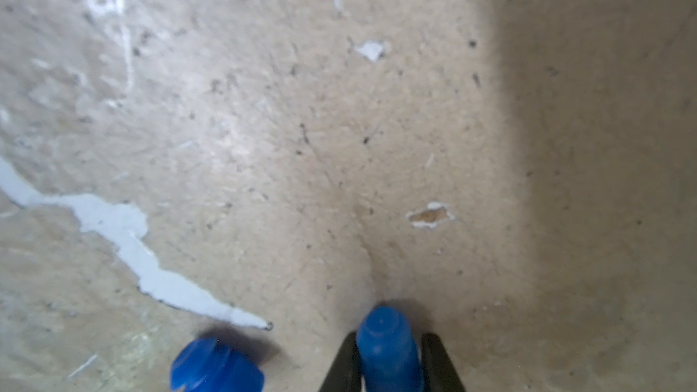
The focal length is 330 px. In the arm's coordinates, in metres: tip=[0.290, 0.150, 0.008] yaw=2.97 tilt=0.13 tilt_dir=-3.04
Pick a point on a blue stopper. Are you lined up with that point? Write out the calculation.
Blue stopper: at (388, 360)
Going straight down, the gripper lands at: (391, 353)
Gap right in the picture ≈ -0.002 m
Gap up in the picture ≈ 0.012 m (measured parallel to the ground, though from here the point appears below the landing spot)
Picture right, in the arm's axes = (cos(yaw), sin(yaw)) = (cos(2.97), sin(2.97)) = (-0.985, 0.171)
Picture up, in the arm's axes = (-sin(yaw), cos(yaw)) = (-0.171, -0.985)
Move = gap right × picture right + gap up × picture up = -0.002 × (-0.985, 0.171) + 0.012 × (-0.171, -0.985) = (0.000, -0.012) m
New position = tip + move = (0.290, 0.150) + (0.000, -0.012) = (0.290, 0.138) m
Distance to move = √(0.000² + (-0.012)²) = 0.012 m
Lined up (within 0.02 m)? 0.012 < 0.02, so yes
